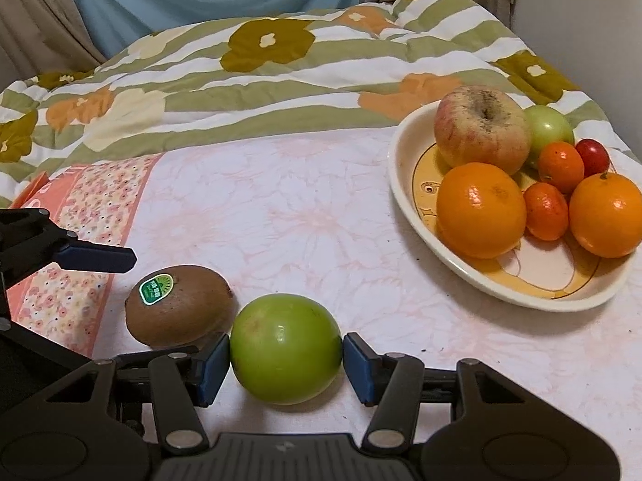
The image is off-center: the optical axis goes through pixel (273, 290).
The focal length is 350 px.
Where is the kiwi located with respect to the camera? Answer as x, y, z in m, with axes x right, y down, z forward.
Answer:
(-0.056, 0.025, 0.180)
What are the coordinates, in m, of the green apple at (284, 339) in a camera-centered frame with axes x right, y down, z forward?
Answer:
(0.001, 0.031, 0.126)
